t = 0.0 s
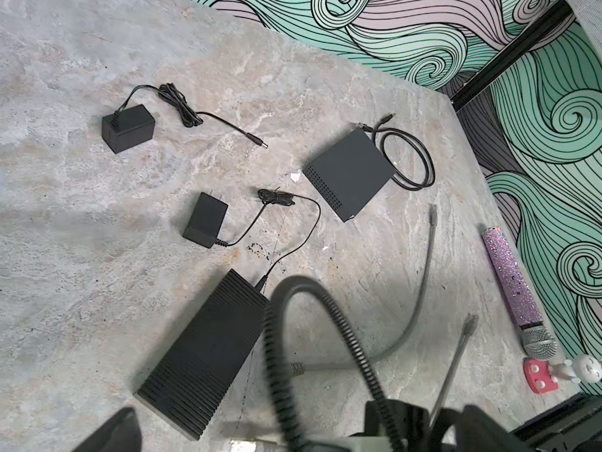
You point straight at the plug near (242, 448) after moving 5.2 cm left and 23.4 cm down.
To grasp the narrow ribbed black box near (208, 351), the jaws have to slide left.
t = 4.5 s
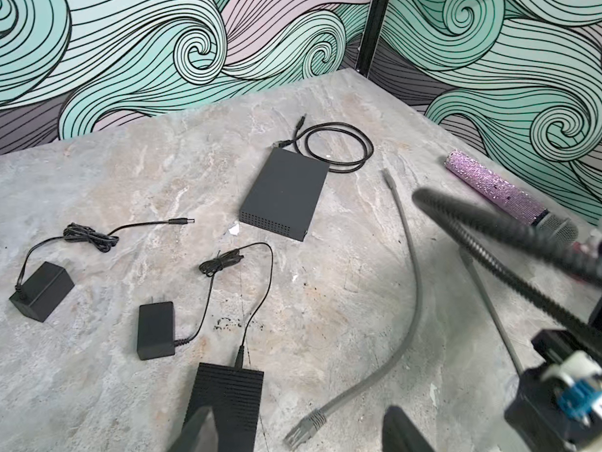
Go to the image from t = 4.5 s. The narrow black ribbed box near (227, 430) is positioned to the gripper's left.
